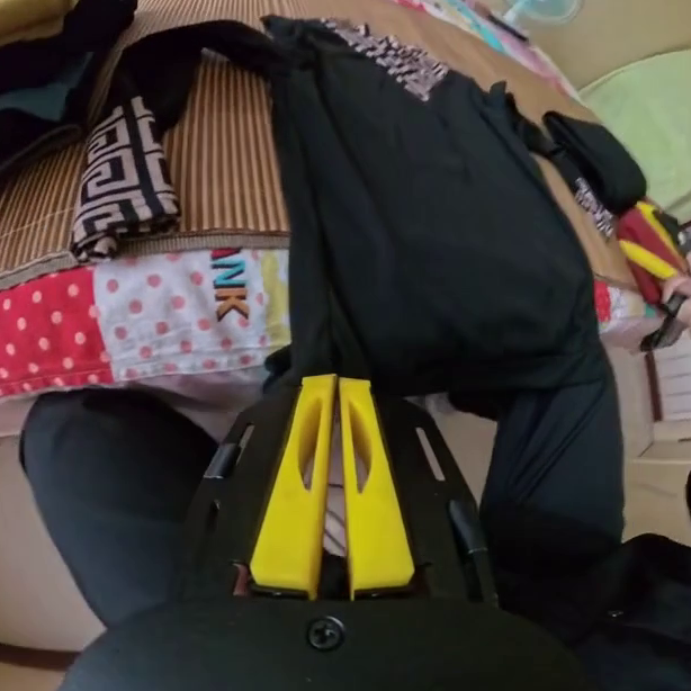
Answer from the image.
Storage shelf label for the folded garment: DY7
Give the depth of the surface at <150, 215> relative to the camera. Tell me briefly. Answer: Around 20.5 centimetres.
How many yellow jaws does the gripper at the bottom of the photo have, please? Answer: It has two yellow jaws.
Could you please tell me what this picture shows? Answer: A black long-sleeved garment with patterned trim lies on a brown ribbed mat, with a black and yellow gripper in the foreground.
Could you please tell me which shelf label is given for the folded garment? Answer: Shelf label DY7.
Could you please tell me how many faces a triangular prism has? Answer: A triangular prism has five faces.
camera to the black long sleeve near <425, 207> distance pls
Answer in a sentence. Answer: The camera is 32.6 centimetres from the black long sleeve near <425, 207>.
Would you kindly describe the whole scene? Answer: A black garment with patterned cuffs is spread out on a brown ribbed mat, which rests on colourful fabric with polka dots. A gripper with yellow jaws reaches in from the bottom, and a red and yellow tool is visible at the right. Other dark folded fabric sits at the upper left.
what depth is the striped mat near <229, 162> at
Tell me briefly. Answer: Estimated at 26.5 centimetres.
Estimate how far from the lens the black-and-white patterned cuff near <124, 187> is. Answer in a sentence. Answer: I'd estimate 20.1 centimetres.
